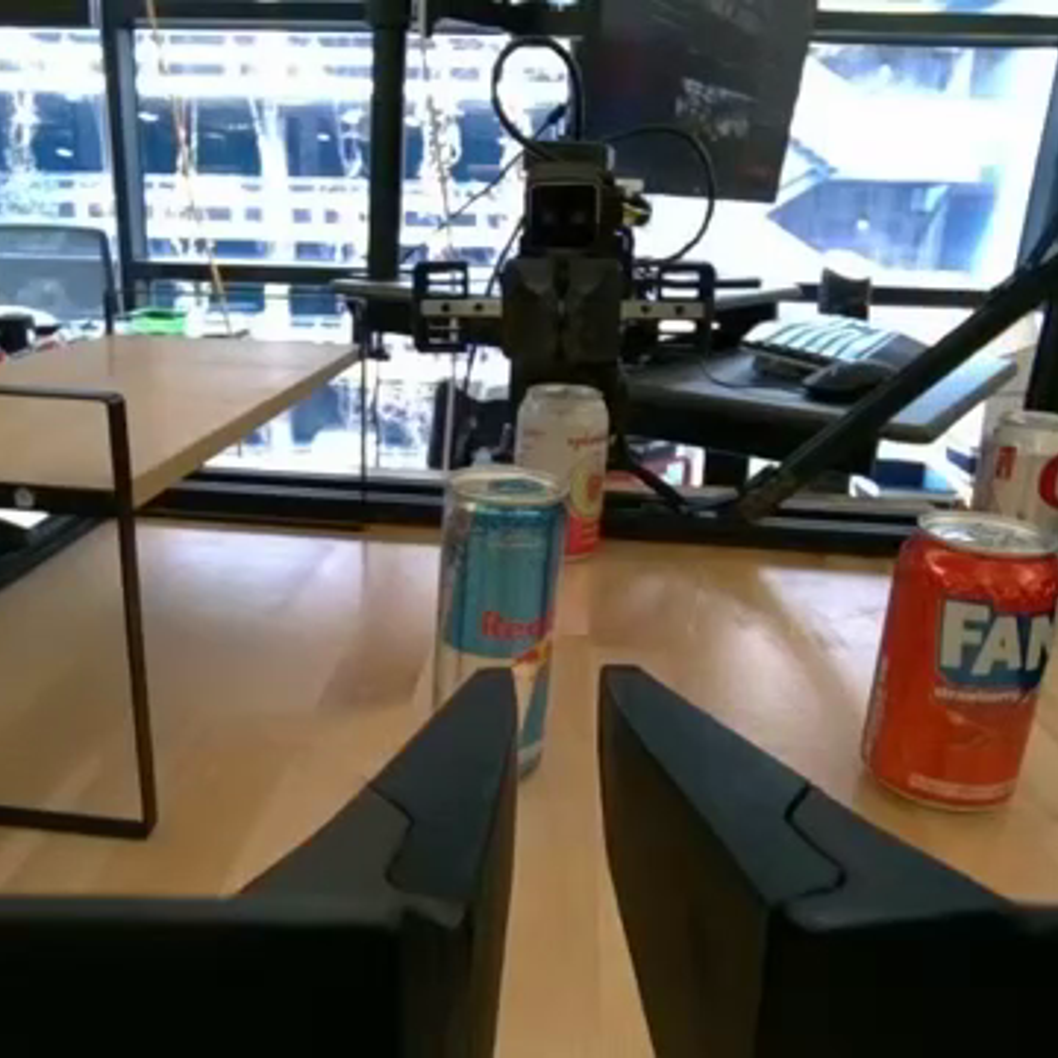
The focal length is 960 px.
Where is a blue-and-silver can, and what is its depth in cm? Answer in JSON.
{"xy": [501, 530], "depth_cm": 37.9}
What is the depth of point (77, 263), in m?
3.203
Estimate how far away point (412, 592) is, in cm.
63.8
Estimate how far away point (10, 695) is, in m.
0.490
